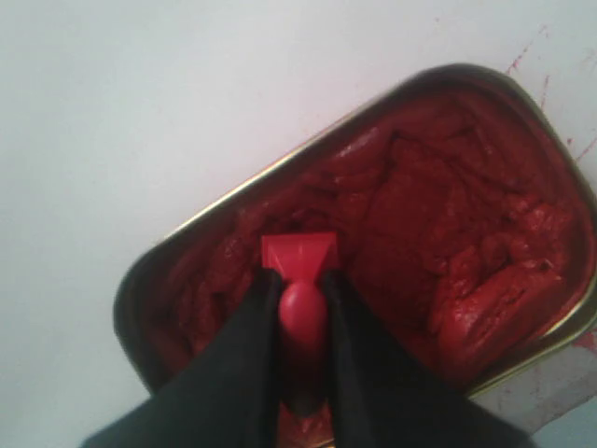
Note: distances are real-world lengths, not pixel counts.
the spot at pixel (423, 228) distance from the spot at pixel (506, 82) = 5.0 centimeters.
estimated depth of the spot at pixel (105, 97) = 18.0 centimeters.
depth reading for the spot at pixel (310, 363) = 10.4 centimeters.
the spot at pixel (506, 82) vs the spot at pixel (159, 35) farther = The spot at pixel (159, 35).
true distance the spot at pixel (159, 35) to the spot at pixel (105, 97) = 3.2 centimeters.
